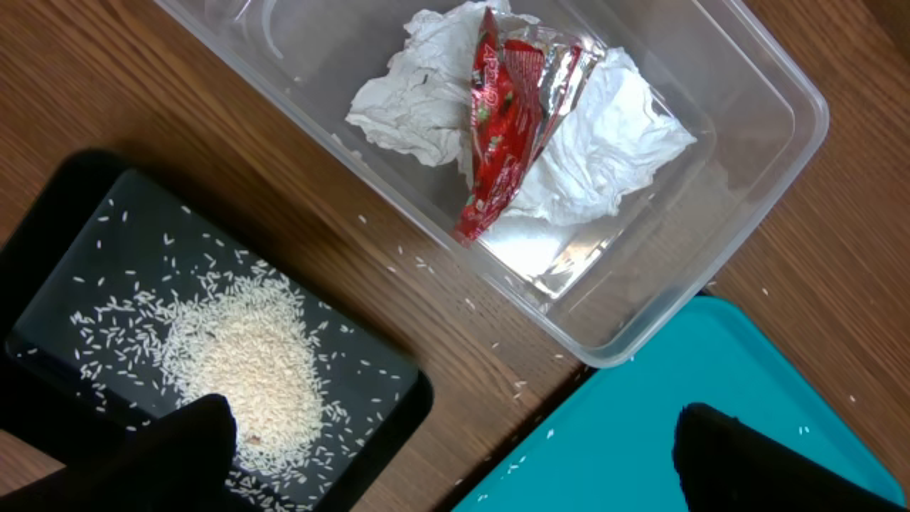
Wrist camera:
The black tray at (x=95, y=189) lies, in relation to the red wrapper, on the left side of it in the image.
Considering only the image's vertical axis, the way the red wrapper lies from the black tray at (x=95, y=189) is up.
